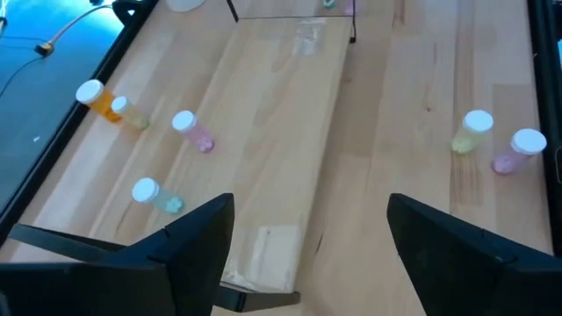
Q: If the image's left-right axis were reversed, which side of the white cap seen at (528,140) would the small white-capped bottle seen at (149,194) be on: left or right?
A: right
Q: If the white cap seen at (528,140) and the small white-capped bottle seen at (149,194) were packed in a box in reverse order from how the photo shows them, which side would the small white-capped bottle seen at (149,194) be on, right or left?
A: right
